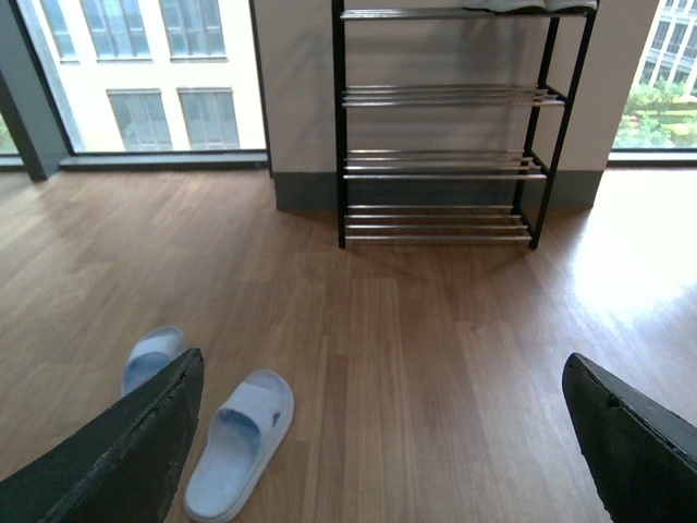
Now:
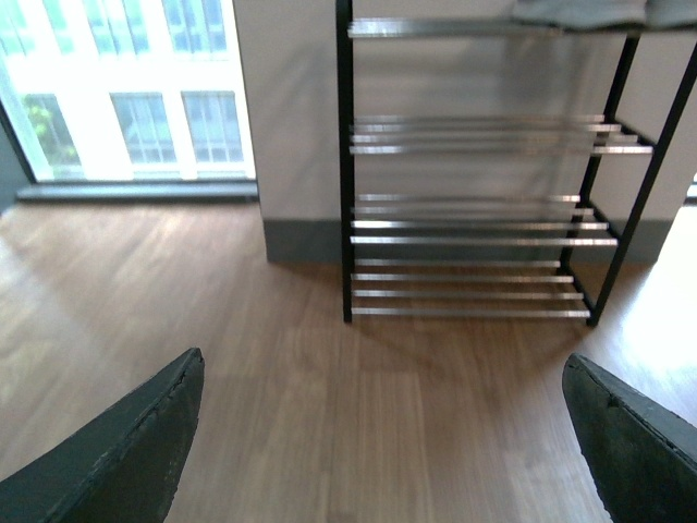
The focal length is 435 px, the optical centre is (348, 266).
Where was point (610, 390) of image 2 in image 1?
on the gripper
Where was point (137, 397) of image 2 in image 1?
on the gripper
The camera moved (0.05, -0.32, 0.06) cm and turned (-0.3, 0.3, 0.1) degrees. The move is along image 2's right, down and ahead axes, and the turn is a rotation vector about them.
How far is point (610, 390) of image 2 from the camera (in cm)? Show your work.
In image 1: it moves with the camera, so can't triangulate
Estimated depth ≈ 8.3 cm
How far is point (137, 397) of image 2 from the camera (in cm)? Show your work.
In image 1: it moves with the camera, so can't triangulate
Estimated depth ≈ 7.9 cm
